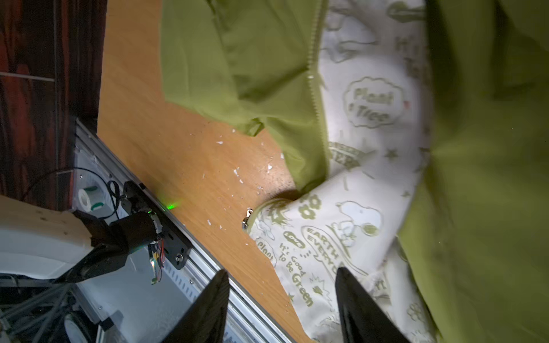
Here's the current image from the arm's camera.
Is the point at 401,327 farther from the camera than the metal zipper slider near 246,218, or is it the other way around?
The metal zipper slider near 246,218.
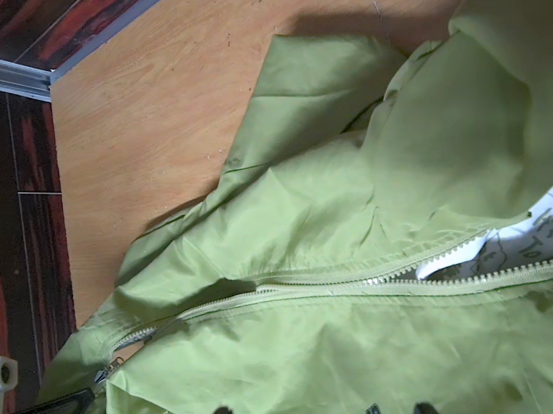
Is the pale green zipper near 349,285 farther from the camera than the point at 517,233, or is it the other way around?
The pale green zipper near 349,285.
